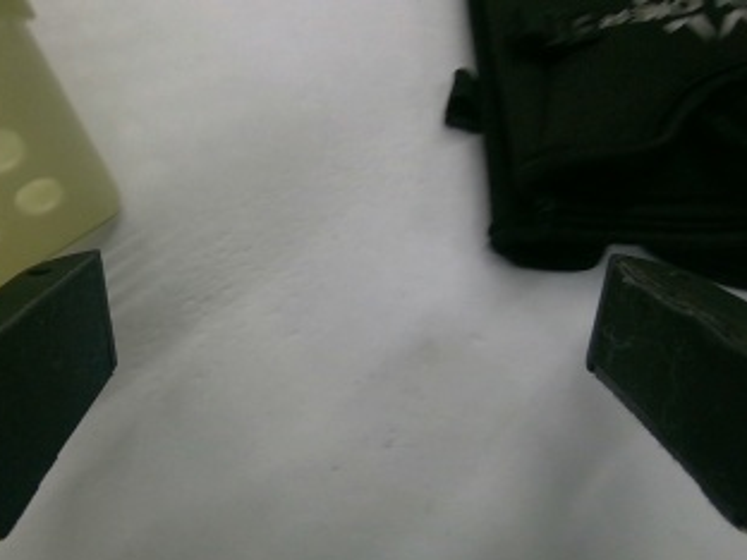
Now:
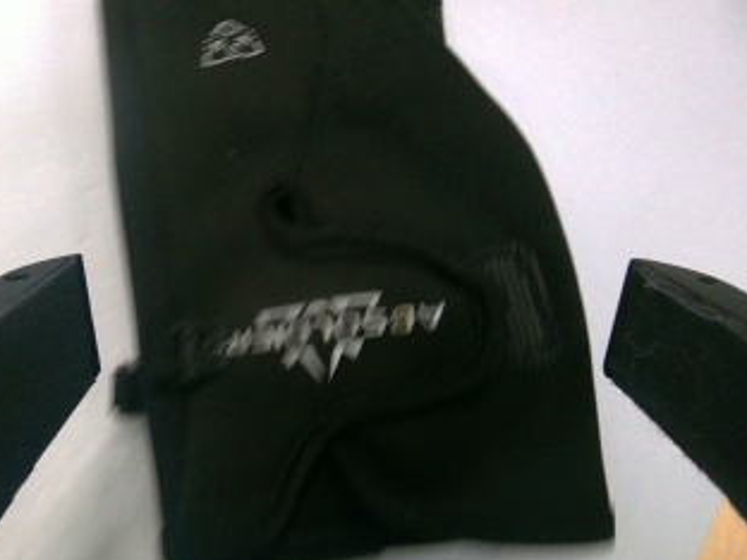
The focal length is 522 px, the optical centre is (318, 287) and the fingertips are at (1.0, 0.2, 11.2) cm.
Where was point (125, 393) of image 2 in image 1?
[462, 102]
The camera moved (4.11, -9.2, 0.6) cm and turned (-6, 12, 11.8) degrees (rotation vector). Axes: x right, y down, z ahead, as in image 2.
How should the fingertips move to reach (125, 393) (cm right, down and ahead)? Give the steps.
Same point in image 1: (462, 102)
Lens distortion: small
With the camera's turn undone = (462, 102) rotated by (6, -12, -11.8) degrees = (307, 29)
Parallax in y = 29 - 393 = -364 px
Pixels from centre = 29 - 287 = -258 px
Depth = (focal length × move down - pixels from centre × move ahead) / parallax = (522 × (-9.2) - (-258) × 0.6) / (-364) = (-4802.4 - (-154.8)) / (-364) = -4647.6 / (-364) = 12.8 cm
Right of the camera = (x - centre x) × depth / focal length = (125 - 318) × 12.8 / 522 = -4.7 cm
Down from the camera = (y - centre y) × depth / focal length = (393 - 287) × 12.8 / 522 = 2.6 cm
Offset = (right, down, depth) - fingertips = (-4.7, 2.6, 12.8) - (1.0, 0.2, 11.2) = (-5.7, 2.4, 1.6) cm
Is that point where the fingertips would close? no
